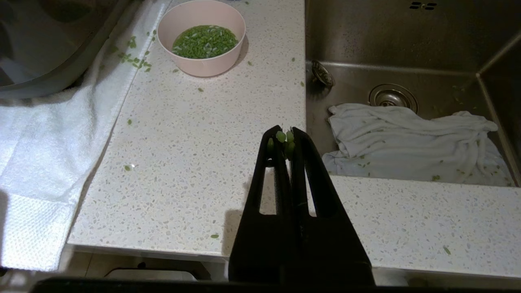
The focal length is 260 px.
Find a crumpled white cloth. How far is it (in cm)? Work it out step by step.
Location: (411, 138)
Opposite edges: (334, 138), (498, 149)
Apparent span = √((498 - 334)² + (149 - 138)²) = 164 px
Real span ≈ 39.9 cm
Distance from the camera = focal length × real span / apparent span = 260 × 39.9 / 164 = 63.3 cm
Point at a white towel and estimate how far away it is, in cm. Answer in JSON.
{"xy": [49, 142], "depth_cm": 32.8}
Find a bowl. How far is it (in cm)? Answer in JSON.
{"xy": [202, 61], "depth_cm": 34.8}
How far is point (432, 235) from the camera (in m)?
0.29
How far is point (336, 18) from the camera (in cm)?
57.2
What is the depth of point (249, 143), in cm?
34.0
